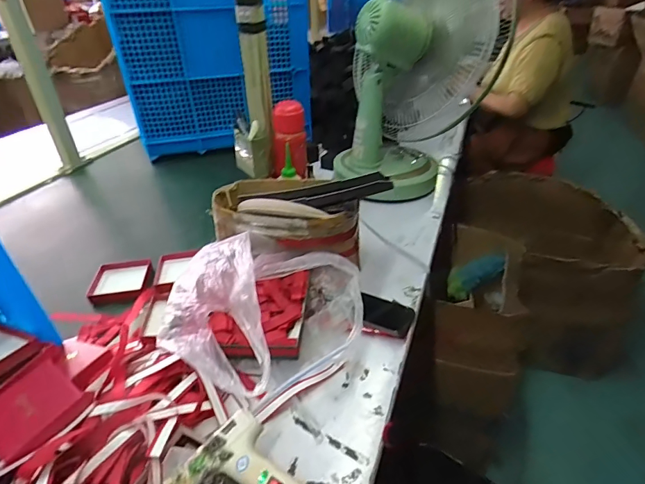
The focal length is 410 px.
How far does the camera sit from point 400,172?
1.04m

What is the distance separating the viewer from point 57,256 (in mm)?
876

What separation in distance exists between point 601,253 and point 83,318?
158.8cm

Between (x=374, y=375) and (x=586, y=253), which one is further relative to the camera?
(x=586, y=253)

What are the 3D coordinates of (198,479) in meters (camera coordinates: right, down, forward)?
(-0.124, 0.240, 0.406)

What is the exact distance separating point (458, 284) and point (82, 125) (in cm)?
172.4

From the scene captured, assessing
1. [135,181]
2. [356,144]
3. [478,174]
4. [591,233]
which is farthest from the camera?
[478,174]

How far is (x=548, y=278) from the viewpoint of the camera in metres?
1.19

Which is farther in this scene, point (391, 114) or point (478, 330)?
point (391, 114)

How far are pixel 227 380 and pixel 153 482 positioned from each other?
0.394ft

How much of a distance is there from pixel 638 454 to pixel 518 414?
0.46 m

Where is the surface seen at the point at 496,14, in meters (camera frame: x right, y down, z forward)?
(0.339, -0.443, 0.794)

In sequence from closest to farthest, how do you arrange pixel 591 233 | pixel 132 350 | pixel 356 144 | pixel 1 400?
pixel 1 400
pixel 132 350
pixel 356 144
pixel 591 233

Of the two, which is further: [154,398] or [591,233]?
[591,233]

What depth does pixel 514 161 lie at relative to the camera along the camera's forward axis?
1.65 m

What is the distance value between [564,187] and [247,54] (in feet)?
3.92

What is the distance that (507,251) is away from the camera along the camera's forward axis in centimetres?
106.3

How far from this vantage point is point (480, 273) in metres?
1.10

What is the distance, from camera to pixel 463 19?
0.88 m

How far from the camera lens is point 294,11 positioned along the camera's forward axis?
109.1cm

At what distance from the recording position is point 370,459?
18.63 inches

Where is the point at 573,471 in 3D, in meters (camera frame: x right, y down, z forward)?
(0.872, 0.795, 1.384)

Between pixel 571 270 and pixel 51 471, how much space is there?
122.2 centimetres
